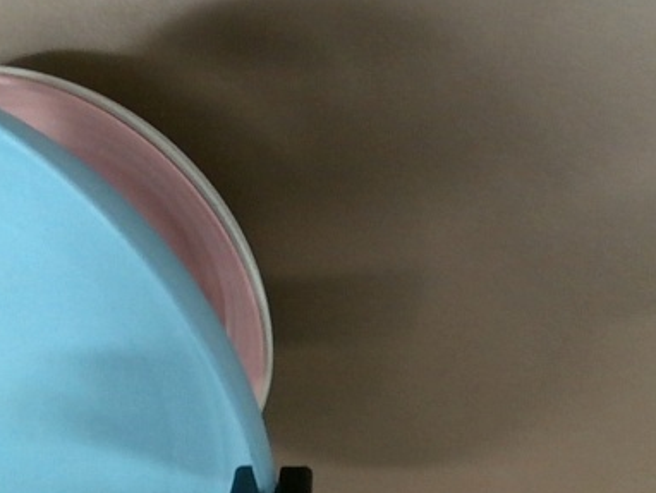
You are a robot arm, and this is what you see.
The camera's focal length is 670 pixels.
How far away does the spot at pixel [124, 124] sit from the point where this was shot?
~8 inches

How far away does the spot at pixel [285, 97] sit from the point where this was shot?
~9 inches

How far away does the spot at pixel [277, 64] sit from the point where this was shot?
~9 inches

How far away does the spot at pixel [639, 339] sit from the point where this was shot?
~9 inches

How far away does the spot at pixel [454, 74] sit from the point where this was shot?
~8 inches

